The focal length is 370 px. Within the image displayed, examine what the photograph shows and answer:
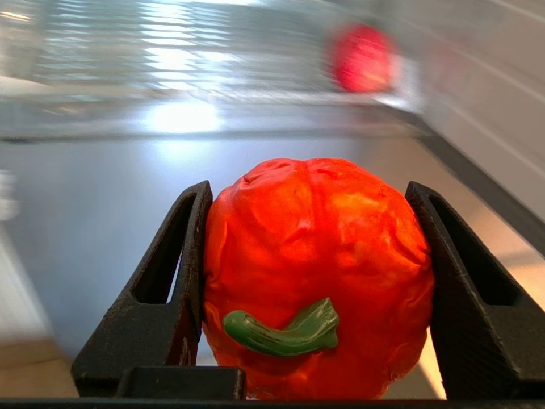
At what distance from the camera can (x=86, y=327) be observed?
0.759m

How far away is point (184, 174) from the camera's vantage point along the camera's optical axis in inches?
22.75

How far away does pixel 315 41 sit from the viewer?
0.491m

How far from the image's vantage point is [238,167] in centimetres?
59.9

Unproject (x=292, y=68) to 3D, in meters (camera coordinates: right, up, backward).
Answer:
(0.028, 0.189, -0.507)

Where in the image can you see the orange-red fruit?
[316,273]

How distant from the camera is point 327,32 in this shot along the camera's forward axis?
488 mm

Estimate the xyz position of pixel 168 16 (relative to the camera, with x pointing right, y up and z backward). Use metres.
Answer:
(-0.120, 0.219, -0.425)

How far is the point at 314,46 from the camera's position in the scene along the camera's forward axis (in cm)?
49.5

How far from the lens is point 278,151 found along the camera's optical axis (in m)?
0.601

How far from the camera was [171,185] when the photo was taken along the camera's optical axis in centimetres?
58.4
